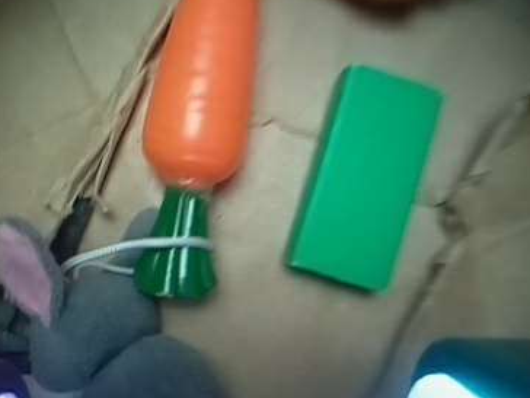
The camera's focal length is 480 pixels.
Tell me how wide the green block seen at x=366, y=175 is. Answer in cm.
Approximately 3.1cm.
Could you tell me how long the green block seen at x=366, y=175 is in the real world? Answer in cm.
Roughly 6.2cm.
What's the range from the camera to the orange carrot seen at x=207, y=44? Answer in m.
0.133m or so.
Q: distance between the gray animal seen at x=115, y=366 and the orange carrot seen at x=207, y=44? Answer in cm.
About 8.9cm, straight-line.
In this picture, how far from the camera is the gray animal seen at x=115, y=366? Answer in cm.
I'd say 12.0cm.
